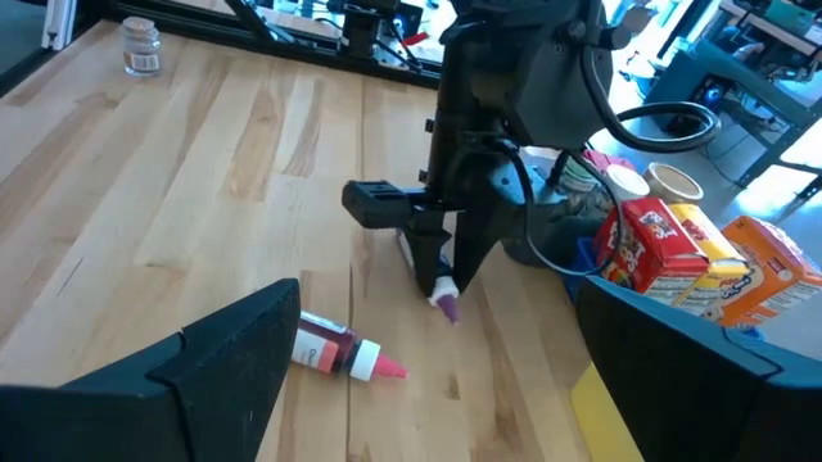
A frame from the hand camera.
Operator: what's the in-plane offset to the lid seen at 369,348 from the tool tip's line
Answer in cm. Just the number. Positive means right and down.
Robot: -3.8, +12.9
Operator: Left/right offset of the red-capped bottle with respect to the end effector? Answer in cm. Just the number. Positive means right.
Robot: -6.5
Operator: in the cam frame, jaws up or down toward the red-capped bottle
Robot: down
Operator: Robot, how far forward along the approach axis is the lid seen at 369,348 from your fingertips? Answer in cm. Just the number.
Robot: 15.6
